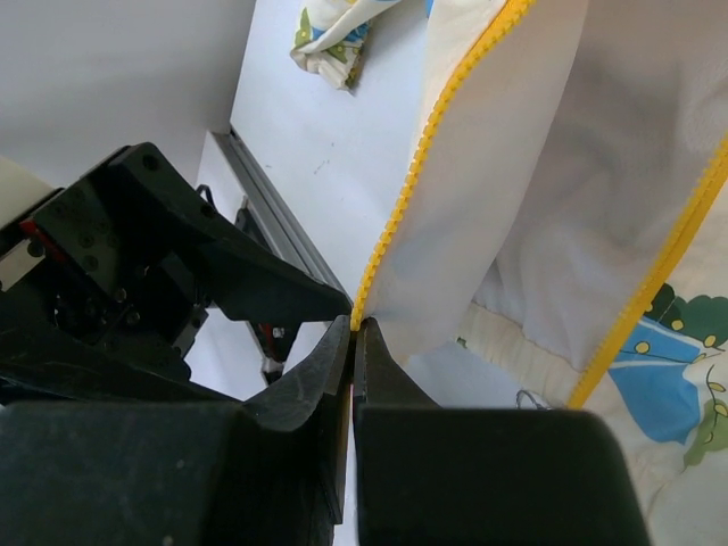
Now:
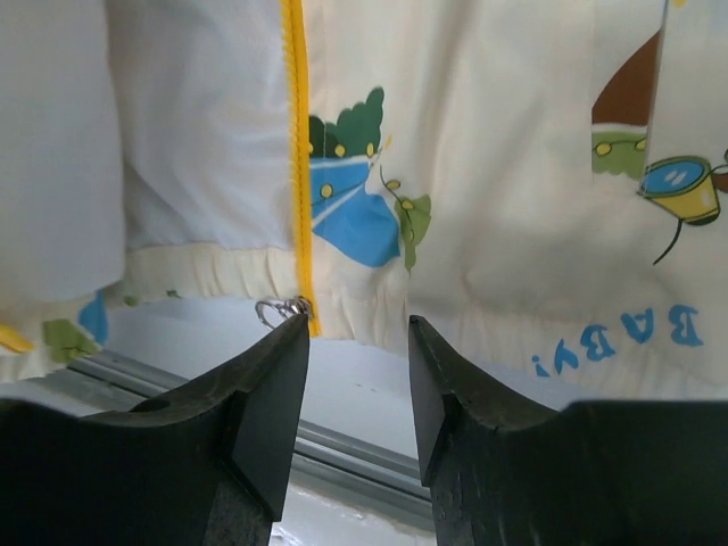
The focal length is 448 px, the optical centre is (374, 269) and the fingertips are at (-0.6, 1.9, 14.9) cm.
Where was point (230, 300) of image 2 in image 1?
[501, 373]
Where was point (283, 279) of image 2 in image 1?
[556, 388]
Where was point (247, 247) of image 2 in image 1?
[542, 346]
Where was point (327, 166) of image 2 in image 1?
[655, 330]
